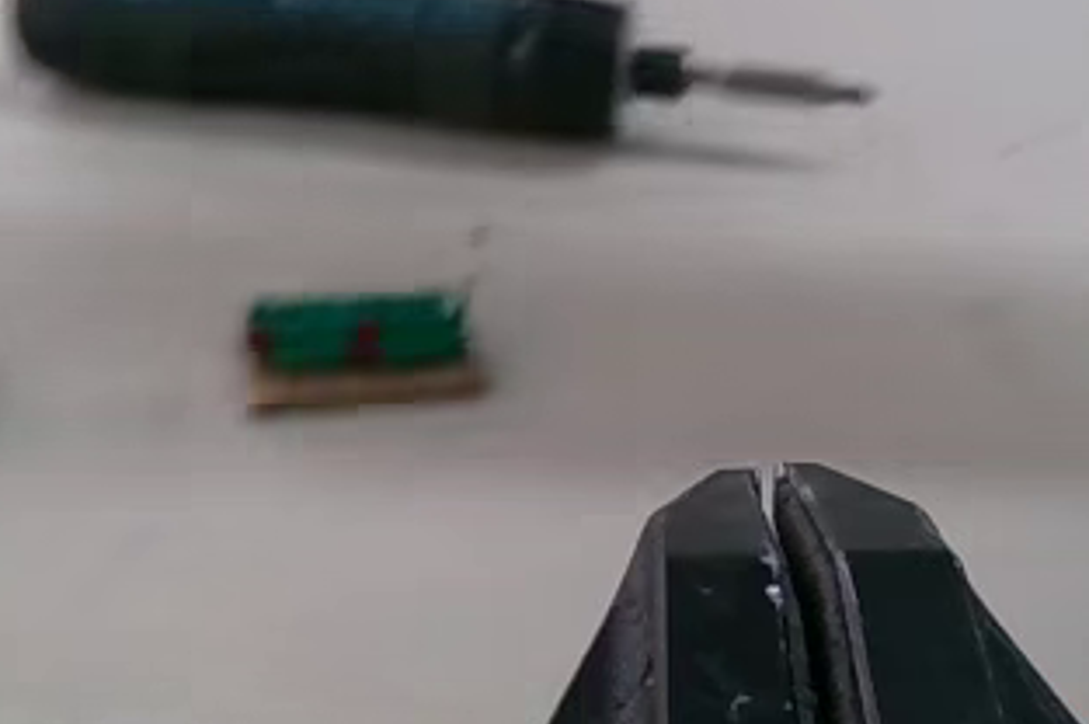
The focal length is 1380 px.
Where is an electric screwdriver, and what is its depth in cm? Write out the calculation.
Pixel: (485, 57)
Edge pixels: (17, 15), (869, 93)
Span in pixels = √((869 − 17)² + (93 − 15)²) = 856 px
Physical span ≈ 24.3 cm
Distance = focal length × physical span ÷ span in pixels = 1380 × 24.3 ÷ 856 = 39.2 cm
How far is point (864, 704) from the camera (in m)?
0.067
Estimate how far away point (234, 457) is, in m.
0.285
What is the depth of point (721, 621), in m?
0.073
